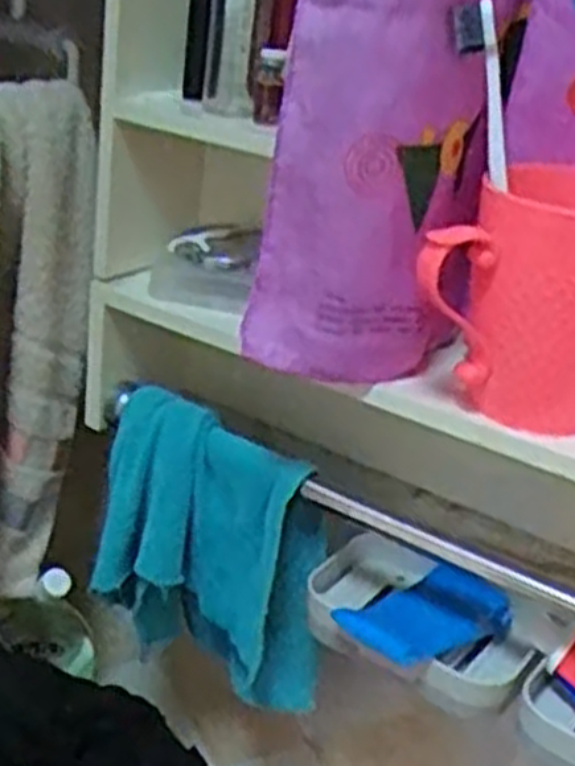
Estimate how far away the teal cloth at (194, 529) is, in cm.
65.7
